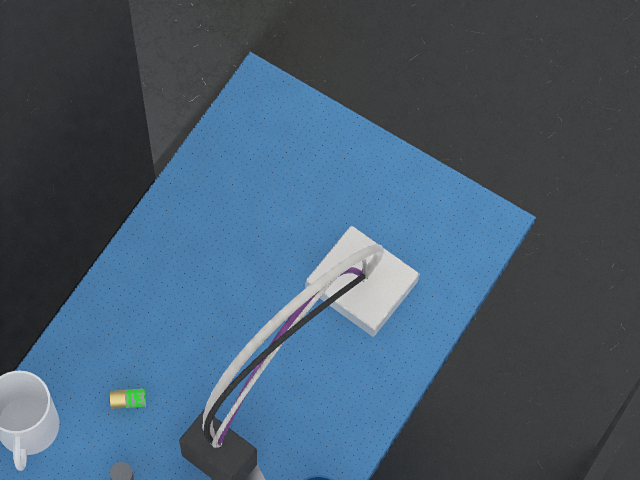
does the battery at (127, 398) sit closer to the lens than the spot at pixel (311, 14) does
(Y/N)
Answer:
Y
Is it the mug at (26, 415) or the spot at pixel (489, 324) that's closer to the camera?
Answer:
the mug at (26, 415)
please estimate depth for the spot at pixel (60, 169)
Answer:
3.06 metres
